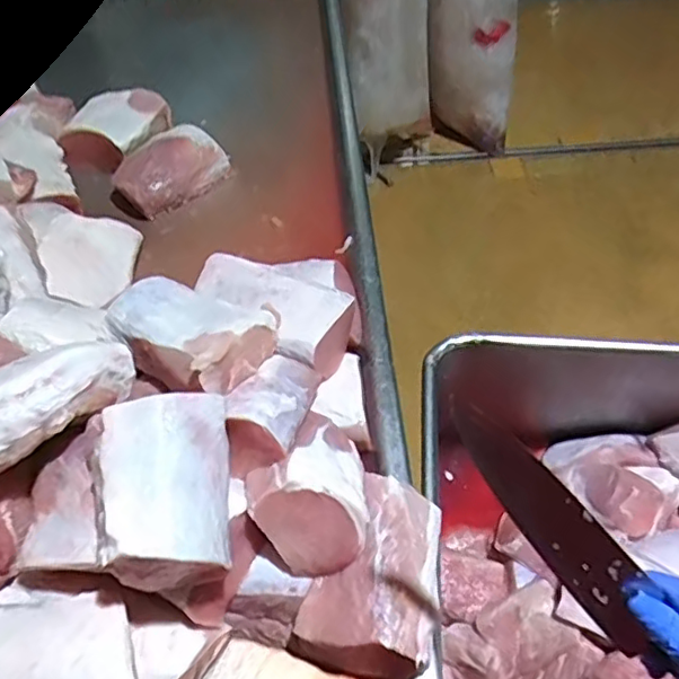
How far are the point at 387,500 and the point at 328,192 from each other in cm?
59.0

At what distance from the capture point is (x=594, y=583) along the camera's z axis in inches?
17.23

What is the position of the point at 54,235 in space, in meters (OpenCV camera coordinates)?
(-0.367, -0.135, 0.846)

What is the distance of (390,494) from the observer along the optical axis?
1.902ft

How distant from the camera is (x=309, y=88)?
1261 mm

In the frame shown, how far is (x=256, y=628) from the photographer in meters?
0.586

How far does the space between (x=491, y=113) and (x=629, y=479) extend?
1.947 metres

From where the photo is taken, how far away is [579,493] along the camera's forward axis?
3.115 feet

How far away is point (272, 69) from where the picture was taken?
1310 mm

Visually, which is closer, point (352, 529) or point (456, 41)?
point (352, 529)

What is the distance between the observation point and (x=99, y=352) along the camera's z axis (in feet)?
1.954

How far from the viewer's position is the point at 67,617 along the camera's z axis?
51.2 centimetres

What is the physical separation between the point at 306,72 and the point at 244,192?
0.382 metres

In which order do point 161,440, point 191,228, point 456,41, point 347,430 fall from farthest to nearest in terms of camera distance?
point 456,41 → point 191,228 → point 347,430 → point 161,440

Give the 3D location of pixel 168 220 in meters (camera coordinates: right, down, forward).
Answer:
(-0.265, -0.184, 1.016)

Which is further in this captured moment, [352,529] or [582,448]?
[582,448]

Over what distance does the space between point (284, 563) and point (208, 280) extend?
34.7cm

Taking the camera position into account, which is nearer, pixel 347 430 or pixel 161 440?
pixel 161 440

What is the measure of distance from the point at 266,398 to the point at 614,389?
2.159 ft

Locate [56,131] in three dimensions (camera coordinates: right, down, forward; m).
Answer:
(-0.503, -0.371, 1.168)

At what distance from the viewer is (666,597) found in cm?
44.1

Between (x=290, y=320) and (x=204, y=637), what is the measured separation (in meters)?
0.319

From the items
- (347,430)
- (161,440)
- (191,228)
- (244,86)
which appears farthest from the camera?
(244,86)
